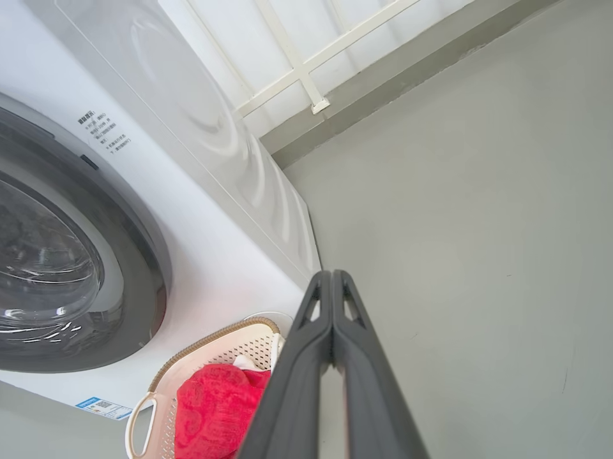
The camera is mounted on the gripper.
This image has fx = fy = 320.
| range offset the surface at (208, 267) behind the surface at (76, 160) | 136 millimetres. |
| range offset the surface at (141, 293) behind the surface at (147, 164) | 62 millimetres. |
| the surface at (135, 176) camera depth | 391 millimetres. |
